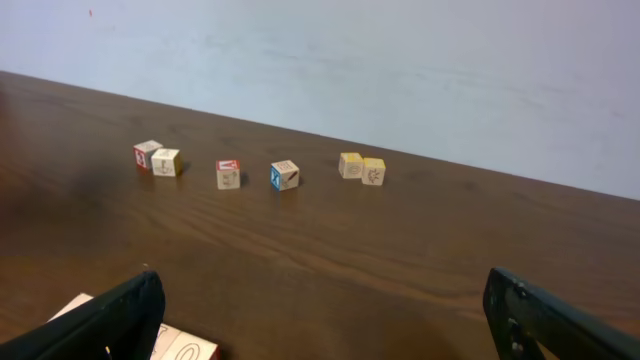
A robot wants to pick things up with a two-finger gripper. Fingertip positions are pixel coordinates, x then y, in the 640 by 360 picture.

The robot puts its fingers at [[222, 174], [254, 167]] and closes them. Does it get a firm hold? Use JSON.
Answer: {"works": false, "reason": "finger_hits_object"}

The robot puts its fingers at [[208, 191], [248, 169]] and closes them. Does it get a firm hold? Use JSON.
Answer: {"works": true}

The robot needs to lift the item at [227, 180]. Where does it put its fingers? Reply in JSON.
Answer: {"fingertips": [[209, 180], [247, 178]]}

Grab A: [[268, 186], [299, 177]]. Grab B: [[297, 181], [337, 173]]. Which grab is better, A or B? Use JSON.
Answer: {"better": "A", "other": "finger_hits_object"}

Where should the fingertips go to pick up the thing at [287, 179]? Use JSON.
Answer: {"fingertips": [[263, 188], [306, 177]]}

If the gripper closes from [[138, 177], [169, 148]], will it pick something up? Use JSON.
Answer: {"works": true}

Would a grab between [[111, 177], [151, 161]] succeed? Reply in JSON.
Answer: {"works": false, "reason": "finger_hits_object"}

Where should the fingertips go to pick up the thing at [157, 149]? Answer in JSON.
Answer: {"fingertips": [[131, 160], [183, 171]]}

